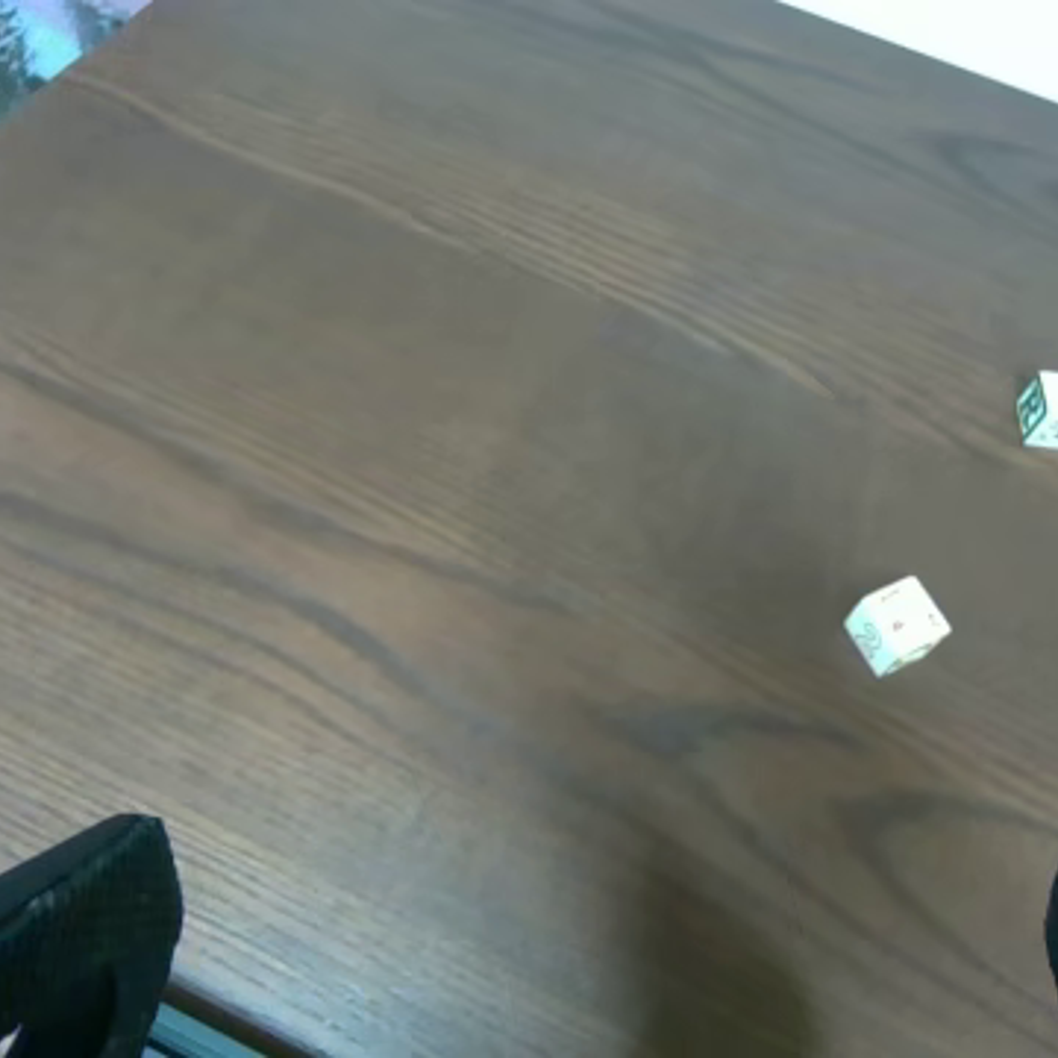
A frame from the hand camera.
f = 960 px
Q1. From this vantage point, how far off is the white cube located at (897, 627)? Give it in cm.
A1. 42.6

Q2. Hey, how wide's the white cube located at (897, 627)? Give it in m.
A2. 0.038

